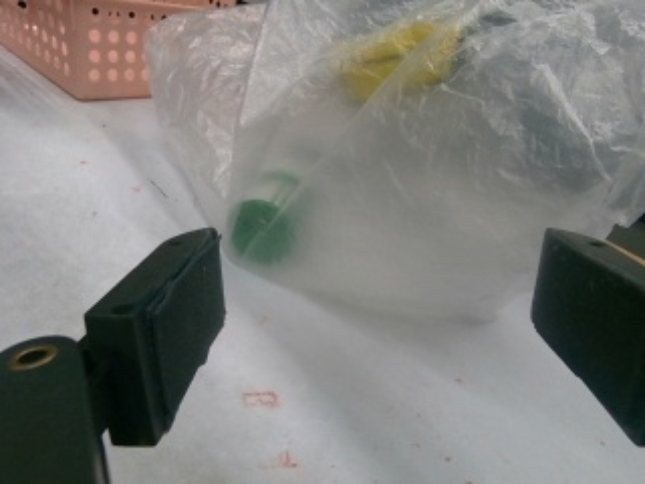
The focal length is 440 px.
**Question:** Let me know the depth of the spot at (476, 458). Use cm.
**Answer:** 18.4 centimetres

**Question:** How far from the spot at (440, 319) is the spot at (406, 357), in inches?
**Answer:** 1.7 inches

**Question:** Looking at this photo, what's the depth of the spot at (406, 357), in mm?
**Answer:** 222 millimetres

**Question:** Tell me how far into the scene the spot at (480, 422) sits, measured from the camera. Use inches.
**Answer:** 7.9 inches

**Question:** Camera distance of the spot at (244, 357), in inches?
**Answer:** 7.8 inches

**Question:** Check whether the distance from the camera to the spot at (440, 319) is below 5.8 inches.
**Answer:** No

